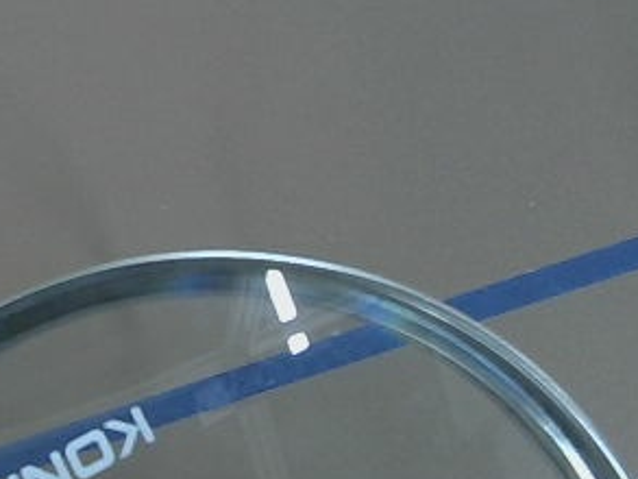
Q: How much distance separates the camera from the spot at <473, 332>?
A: 21.3 centimetres, roughly.
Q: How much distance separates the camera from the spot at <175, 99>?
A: 31.9 centimetres, roughly.
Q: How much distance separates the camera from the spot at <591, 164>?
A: 34.5 centimetres, roughly.
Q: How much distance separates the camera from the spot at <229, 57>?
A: 32.3 centimetres, roughly.
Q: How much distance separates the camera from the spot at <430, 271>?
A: 33.5 centimetres, roughly.
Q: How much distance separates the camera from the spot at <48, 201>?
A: 31.1 centimetres, roughly.
